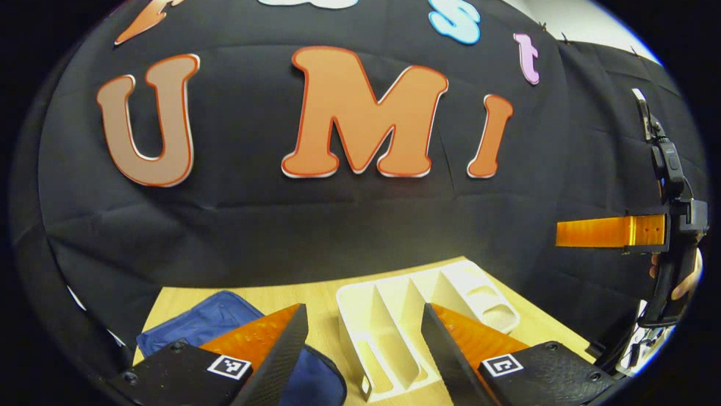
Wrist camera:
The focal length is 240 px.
Q: What depth would a depth sensor at the camera report for the blue schoolbag at x=196, y=316? Answer in a sentence.
A: The camera sees the blue schoolbag at x=196, y=316 at a depth of 36.0 cm.
Q: Say the depth of point x=330, y=258. Answer in a sentence.
A: The camera is separated from point x=330, y=258 by 64.8 cm.
Q: Tell me whether point x=497, y=354 is closer to the camera than point x=444, y=208. (Y/N)
A: Y
Q: Depth estimate for the wooden table at x=528, y=314, please. Answer in a sentence.
A: Along the camera's viewing axis, the wooden table at x=528, y=314 is 48.7 cm out.
